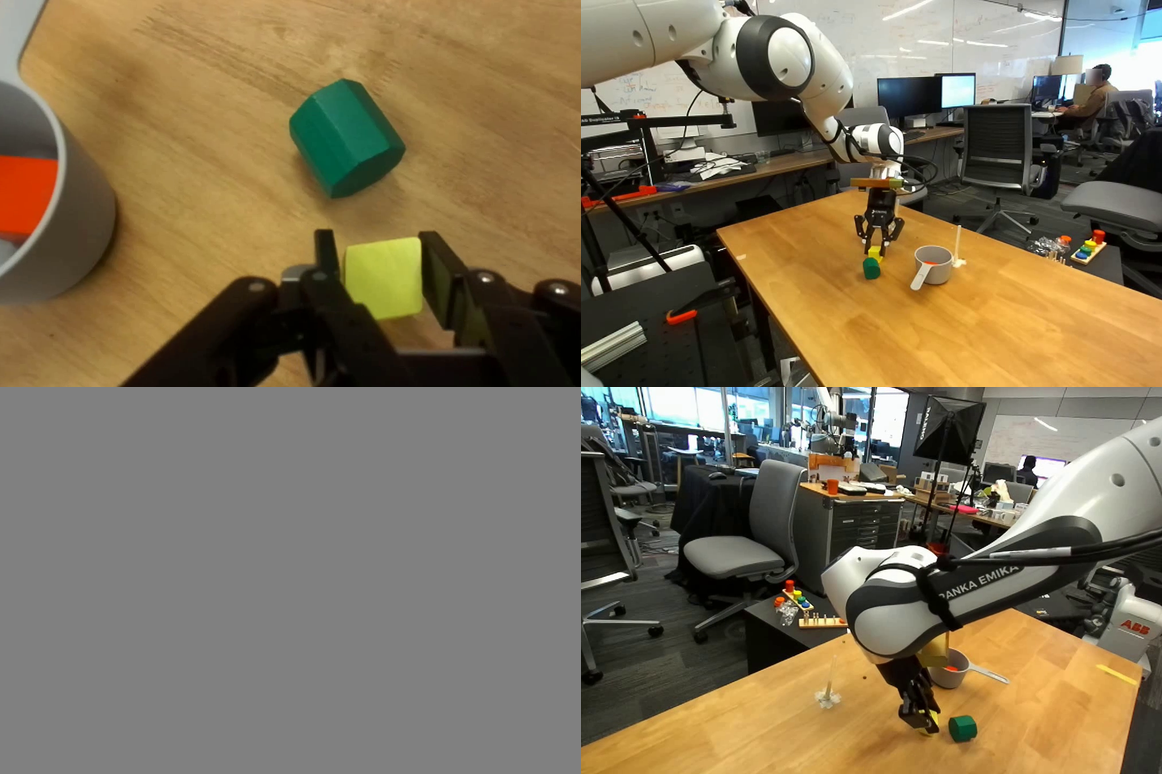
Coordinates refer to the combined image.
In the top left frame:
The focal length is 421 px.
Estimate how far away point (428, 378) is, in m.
0.087
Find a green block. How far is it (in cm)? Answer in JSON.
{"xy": [344, 137], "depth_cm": 16.8}
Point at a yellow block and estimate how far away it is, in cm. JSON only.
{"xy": [383, 278], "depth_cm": 15.4}
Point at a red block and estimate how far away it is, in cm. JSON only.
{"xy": [14, 192], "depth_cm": 17.1}
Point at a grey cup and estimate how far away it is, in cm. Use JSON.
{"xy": [89, 229], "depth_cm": 16.8}
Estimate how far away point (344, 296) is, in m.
0.111
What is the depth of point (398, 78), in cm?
21.9
